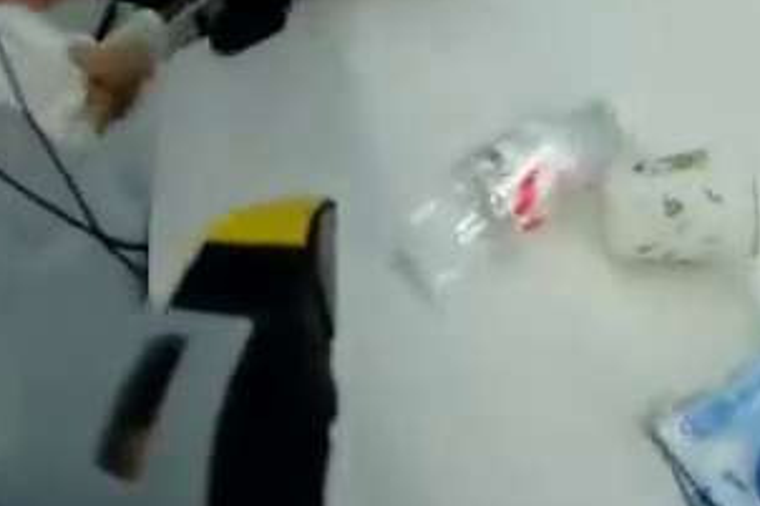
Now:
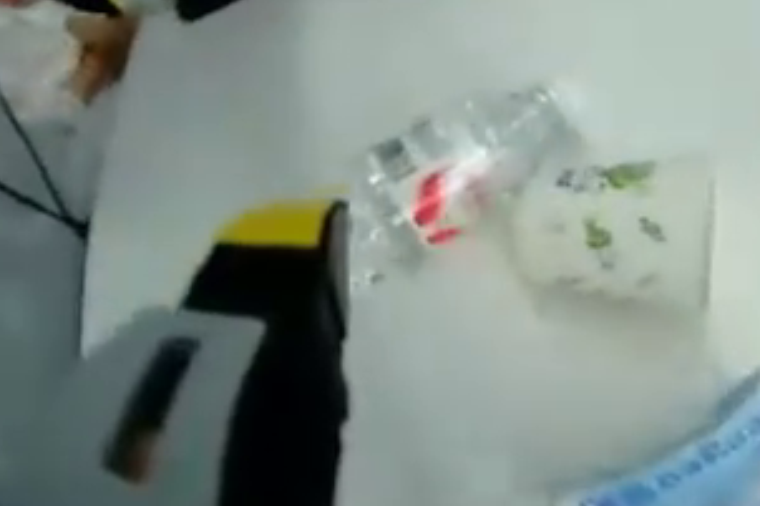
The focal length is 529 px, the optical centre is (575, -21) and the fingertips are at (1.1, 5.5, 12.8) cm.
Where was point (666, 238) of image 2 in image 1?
[725, 202]
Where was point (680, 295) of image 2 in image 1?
[736, 247]
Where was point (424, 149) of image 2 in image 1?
[519, 152]
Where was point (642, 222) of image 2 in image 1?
[706, 192]
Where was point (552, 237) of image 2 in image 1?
[636, 211]
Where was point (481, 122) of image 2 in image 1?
[562, 128]
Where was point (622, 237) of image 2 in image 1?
[691, 205]
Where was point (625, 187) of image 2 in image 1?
[688, 168]
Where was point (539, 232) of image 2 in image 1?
[626, 208]
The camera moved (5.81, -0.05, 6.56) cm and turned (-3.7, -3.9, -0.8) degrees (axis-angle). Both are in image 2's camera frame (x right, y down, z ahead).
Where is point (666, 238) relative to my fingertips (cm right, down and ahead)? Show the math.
Match in image 1: (725, 202)
Lens distortion: too large to triangulate
Depth ≈ 18.2 cm
Right of the camera ≈ 3.5 cm
Down from the camera ≈ 9.9 cm
From the fingertips = (right, down, depth) - fingertips = (3.5, 9.9, 18.2) - (1.1, 5.5, 12.8) = (2.4, 4.4, 5.4) cm
Between the fingers? no
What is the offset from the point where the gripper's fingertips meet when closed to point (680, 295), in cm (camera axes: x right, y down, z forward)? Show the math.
Match in image 1: (736, 247)
Lens distortion: too large to triangulate
Depth ≈ 17.6 cm
Right of the camera ≈ 4.1 cm
Down from the camera ≈ 12.3 cm
From the fingertips = (right, down, depth) - fingertips = (4.1, 12.3, 17.6) - (1.1, 5.5, 12.8) = (3.0, 6.8, 4.8) cm
Between the fingers? no
